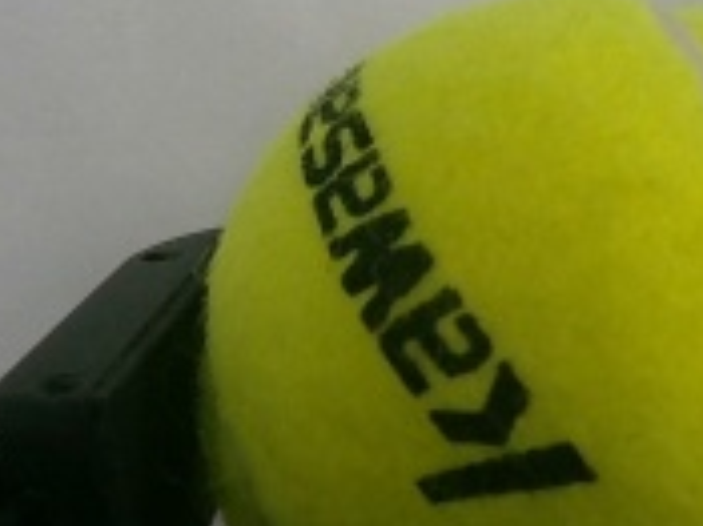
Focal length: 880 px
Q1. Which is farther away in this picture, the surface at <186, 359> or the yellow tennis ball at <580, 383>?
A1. The surface at <186, 359>.

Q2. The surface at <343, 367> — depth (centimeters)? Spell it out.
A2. Six centimetres.

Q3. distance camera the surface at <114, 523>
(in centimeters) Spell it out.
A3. Seven centimetres.

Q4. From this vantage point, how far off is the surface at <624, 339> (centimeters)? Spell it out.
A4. Five centimetres.

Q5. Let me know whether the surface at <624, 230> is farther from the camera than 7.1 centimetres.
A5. Nope.

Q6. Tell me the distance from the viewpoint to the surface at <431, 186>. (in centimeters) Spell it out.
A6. Six centimetres.

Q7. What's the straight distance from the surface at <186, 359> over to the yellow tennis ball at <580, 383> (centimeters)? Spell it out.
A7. Four centimetres.

